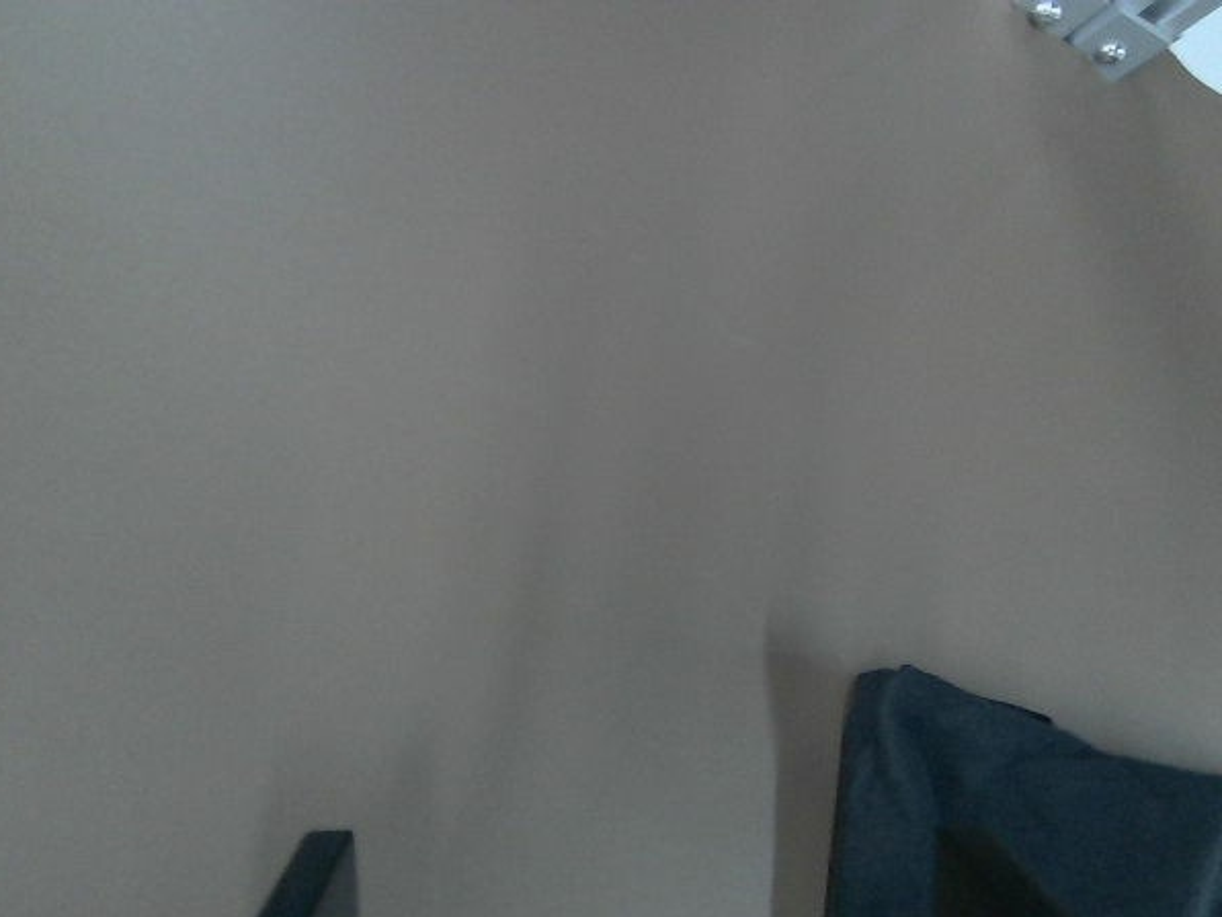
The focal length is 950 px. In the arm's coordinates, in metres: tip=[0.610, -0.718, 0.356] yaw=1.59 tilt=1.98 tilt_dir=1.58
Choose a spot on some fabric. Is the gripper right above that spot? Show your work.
Fabric: at (1114, 831)
Spot straight below the gripper: (644, 836)
Error right in the image: about 0.133 m
Error up in the image: about 0.041 m
Image right, in the arm's axes = (cos(yaw), sin(yaw)) = (cos(1.59), sin(1.59)) = (-0.019, 1.000)
Image up, in the arm's axes = (-sin(yaw), cos(yaw)) = (-1.000, -0.019)
Move = error right * image right + error up * image up = 0.133 * (-0.019, 1.000) + 0.041 * (-1.000, -0.019) = (-0.044, 0.132) m
Target = tip + move = (0.610, -0.718) + (-0.044, 0.132) = (0.566, -0.586) m
Length of the move = sqrt((-0.044)^2 + 0.132^2) = 0.139 m
Lined up (within 0.02 m)? 0.139 >= 0.02, so no
